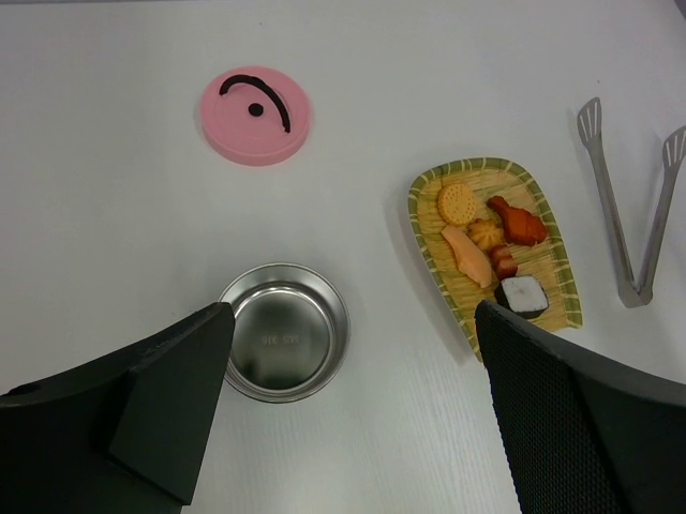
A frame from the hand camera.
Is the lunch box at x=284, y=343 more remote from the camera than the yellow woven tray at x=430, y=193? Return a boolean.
False
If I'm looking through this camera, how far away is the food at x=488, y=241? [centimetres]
46.3 centimetres
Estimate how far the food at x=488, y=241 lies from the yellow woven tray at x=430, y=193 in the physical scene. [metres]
0.083 metres
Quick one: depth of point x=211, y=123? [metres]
0.453 metres
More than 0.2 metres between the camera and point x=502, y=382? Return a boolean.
False
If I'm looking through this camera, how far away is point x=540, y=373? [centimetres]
9.7 centimetres
